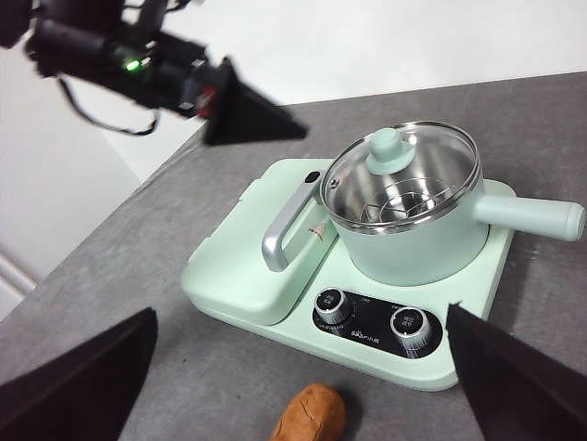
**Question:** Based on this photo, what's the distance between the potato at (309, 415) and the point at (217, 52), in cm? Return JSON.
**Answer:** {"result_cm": 88.9}

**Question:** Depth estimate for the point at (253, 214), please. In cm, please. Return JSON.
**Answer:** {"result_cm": 57.2}

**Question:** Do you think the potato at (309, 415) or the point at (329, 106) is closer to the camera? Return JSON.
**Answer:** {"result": "potato at (309, 415)"}

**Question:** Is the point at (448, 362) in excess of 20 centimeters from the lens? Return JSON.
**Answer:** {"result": true}

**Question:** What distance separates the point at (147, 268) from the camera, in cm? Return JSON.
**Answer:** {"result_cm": 74.1}

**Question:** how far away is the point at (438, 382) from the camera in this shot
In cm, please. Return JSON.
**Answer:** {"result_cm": 35.2}

